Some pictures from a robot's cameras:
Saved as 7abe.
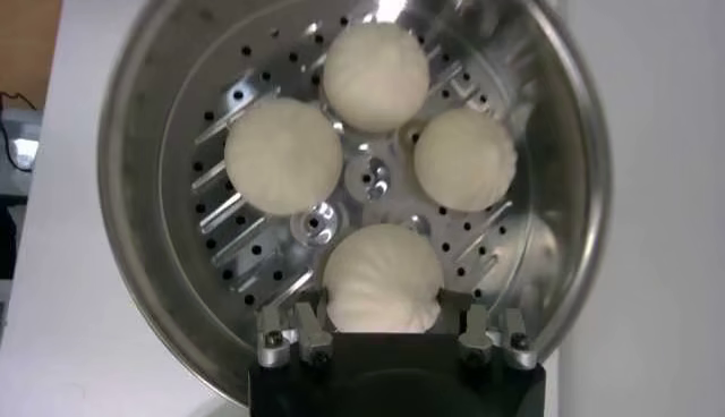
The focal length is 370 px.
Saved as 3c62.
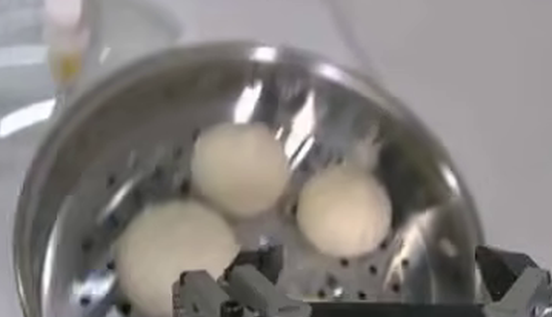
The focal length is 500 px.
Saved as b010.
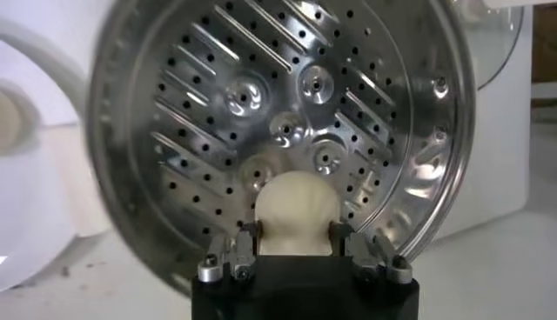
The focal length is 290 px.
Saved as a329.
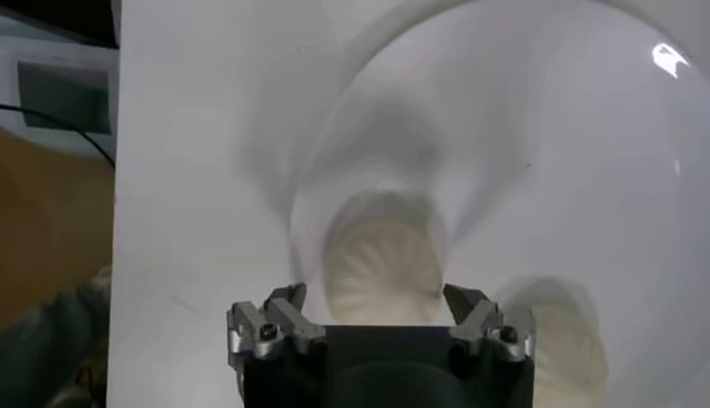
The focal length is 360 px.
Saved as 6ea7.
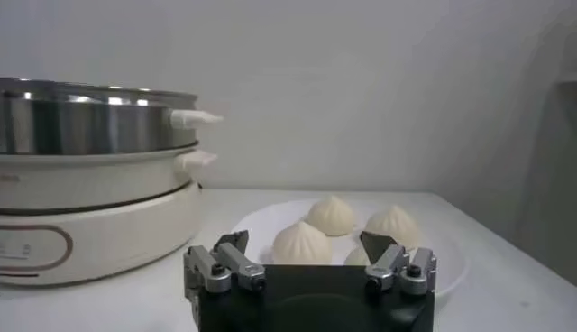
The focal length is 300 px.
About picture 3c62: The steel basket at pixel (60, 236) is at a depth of 35.5 cm.
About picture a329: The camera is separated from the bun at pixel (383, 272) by 24.3 cm.
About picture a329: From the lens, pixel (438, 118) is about 24.6 cm away.
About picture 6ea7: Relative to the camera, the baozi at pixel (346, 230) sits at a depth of 45.9 cm.
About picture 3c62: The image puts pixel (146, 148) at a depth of 42.1 cm.
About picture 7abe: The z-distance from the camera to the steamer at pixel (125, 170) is 19.6 cm.
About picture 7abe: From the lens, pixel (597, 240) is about 25.2 cm away.
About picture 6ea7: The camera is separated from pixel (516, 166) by 72.3 cm.
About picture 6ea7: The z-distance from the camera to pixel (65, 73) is 67.1 cm.
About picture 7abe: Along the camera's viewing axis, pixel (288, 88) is 28.0 cm out.
